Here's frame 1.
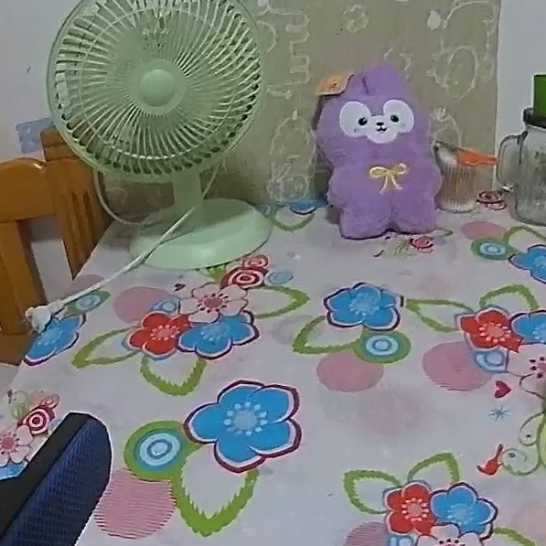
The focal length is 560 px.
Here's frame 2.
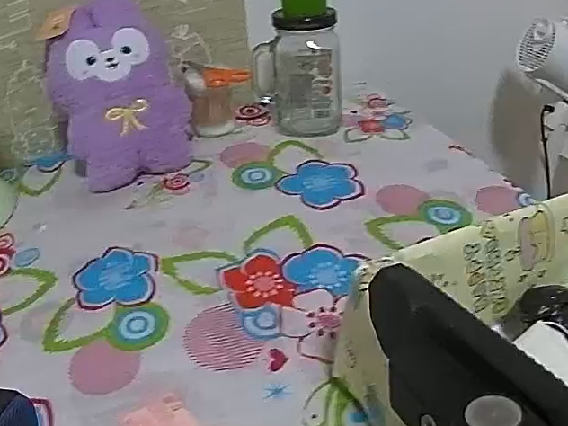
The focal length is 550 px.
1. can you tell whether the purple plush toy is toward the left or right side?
left
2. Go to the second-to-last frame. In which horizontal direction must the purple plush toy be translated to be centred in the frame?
left
